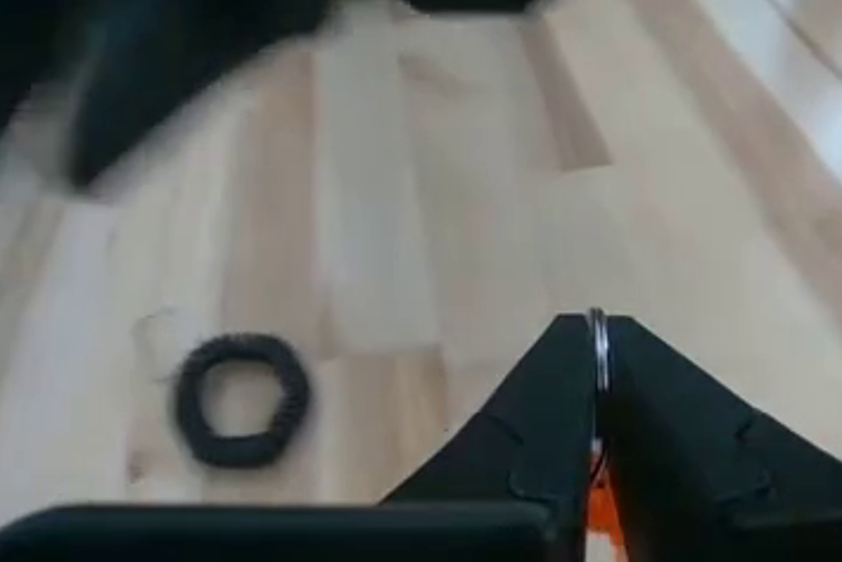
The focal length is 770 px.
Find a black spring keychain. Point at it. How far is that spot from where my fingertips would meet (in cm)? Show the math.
Where the fingertips would meet: pixel (600, 355), depth: about 11.0 cm
Black spring keychain: pixel (226, 451), depth: about 23.8 cm
Forward = object depth - fingertip depth = 23.8 - 11.0 = 12.8 cm
Right of the fingertips: about -10.4 cm
Down from the fingertips: about 5.3 cm
Straight-line distance = sqrt(forward^2 + right^2 + down^2) = sqrt(12.8^2 + (-10.4)^2 + 5.3^2) = 17.3 cm
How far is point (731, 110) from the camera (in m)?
0.369
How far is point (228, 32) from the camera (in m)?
0.145
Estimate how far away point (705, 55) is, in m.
0.404
